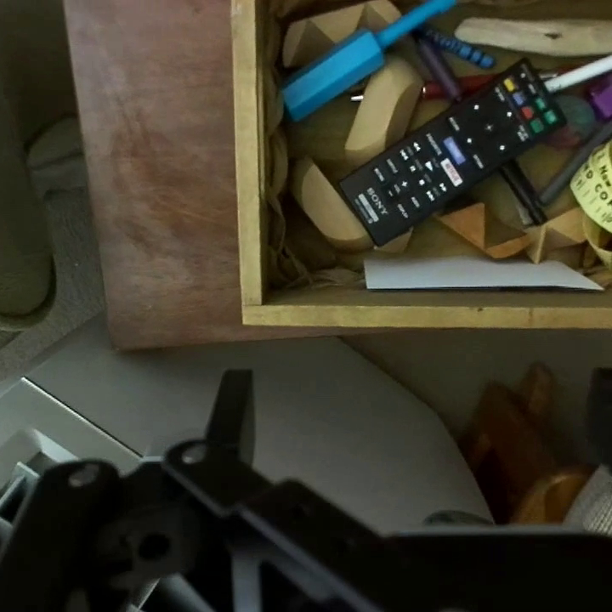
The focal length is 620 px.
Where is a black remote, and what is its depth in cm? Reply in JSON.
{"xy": [493, 126], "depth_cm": 36.2}
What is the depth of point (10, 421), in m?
0.344
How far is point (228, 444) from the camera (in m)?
0.123
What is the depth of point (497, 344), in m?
1.040
